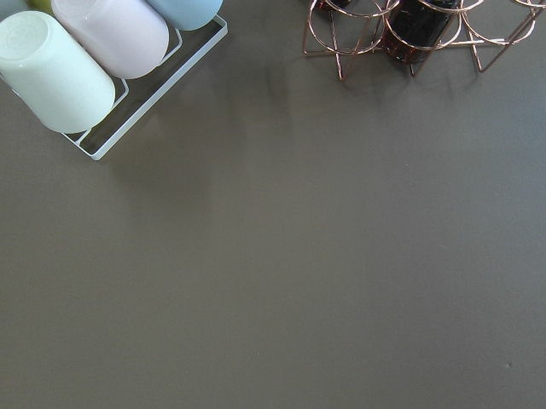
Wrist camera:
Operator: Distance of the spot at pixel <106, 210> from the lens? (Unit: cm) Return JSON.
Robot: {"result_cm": 42.5}
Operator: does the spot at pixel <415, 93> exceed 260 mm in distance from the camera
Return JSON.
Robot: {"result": true}
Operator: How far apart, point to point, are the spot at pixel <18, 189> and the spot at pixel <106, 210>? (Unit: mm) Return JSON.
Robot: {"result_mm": 100}
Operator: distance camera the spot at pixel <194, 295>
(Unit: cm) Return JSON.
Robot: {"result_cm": 40.6}
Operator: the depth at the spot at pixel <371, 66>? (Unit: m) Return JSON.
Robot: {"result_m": 0.477}
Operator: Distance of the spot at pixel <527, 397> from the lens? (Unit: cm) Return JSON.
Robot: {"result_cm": 38.9}
